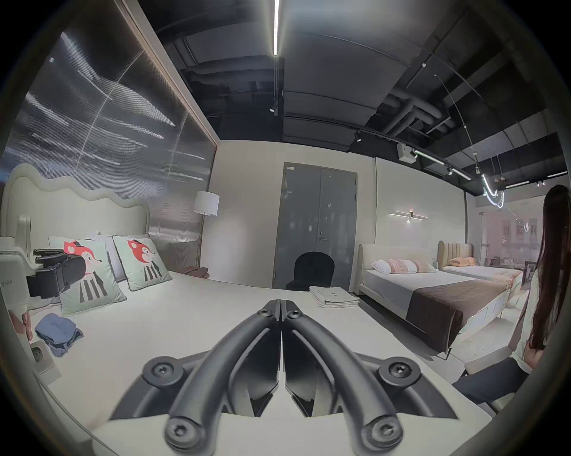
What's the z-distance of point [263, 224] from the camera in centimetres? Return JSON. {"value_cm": 293}
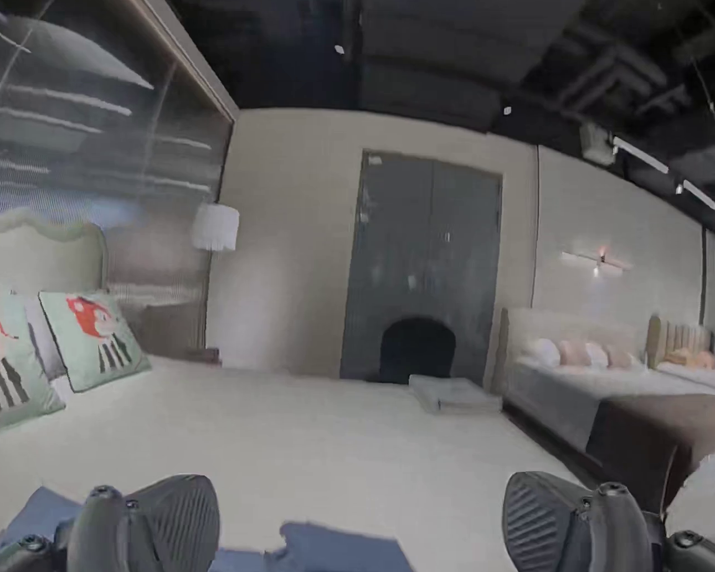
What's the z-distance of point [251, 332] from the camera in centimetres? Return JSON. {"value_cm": 287}
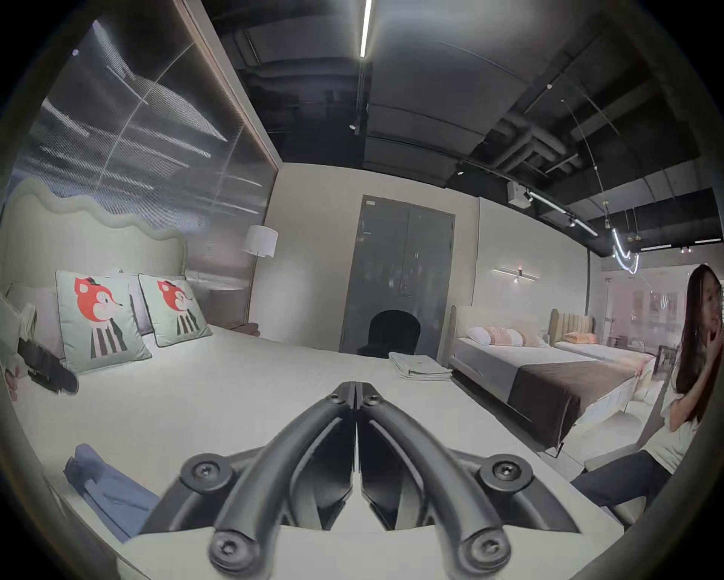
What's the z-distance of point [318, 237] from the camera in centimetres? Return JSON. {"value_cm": 289}
